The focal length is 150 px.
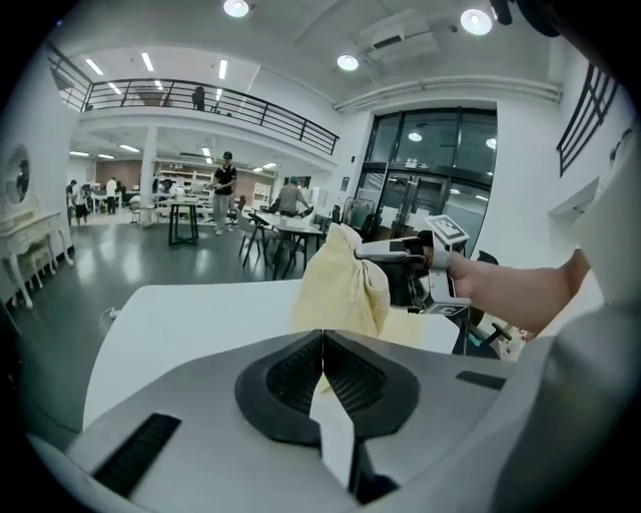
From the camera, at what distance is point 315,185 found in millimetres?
5786

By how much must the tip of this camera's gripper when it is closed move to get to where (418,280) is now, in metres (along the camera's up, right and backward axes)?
(0.017, 0.136, -0.093)

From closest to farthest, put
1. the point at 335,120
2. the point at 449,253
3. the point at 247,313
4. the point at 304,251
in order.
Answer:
1. the point at 449,253
2. the point at 247,313
3. the point at 304,251
4. the point at 335,120

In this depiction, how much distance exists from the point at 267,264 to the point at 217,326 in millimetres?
2133

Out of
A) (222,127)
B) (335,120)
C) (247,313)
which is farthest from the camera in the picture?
(335,120)

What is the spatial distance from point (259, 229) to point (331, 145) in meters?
4.606

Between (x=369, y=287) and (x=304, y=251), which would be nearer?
(x=369, y=287)

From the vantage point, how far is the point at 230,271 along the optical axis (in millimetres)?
1883

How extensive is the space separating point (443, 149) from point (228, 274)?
5.099 metres

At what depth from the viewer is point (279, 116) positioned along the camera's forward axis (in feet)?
11.452

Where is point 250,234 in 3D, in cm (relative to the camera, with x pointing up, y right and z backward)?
(30.6, -103.7, -209.3)

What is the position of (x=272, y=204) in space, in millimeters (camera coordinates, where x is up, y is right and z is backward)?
(1247, -1191, -3507)

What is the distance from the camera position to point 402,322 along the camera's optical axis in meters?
0.523

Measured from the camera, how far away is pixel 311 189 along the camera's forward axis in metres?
5.396

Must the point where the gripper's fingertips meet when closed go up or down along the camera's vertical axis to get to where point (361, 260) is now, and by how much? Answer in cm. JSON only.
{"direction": "up", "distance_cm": 4.7}

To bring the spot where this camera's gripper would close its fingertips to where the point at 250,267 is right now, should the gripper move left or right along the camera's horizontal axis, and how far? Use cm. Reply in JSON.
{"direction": "left", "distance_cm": 106.3}

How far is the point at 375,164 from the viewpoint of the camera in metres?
4.007

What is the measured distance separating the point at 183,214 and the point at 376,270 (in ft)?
17.783

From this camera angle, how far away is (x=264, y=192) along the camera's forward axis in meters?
7.072

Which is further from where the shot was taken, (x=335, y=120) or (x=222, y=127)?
(x=335, y=120)

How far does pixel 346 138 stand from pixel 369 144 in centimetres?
88.2

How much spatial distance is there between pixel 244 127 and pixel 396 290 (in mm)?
4761

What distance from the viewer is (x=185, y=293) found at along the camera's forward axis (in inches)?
14.86

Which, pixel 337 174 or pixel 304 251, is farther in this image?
pixel 337 174

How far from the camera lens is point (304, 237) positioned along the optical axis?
197.8 cm

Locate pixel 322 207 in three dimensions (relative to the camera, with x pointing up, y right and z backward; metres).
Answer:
(1.744, 0.012, -5.359)

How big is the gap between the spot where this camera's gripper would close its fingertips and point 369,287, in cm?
9.9
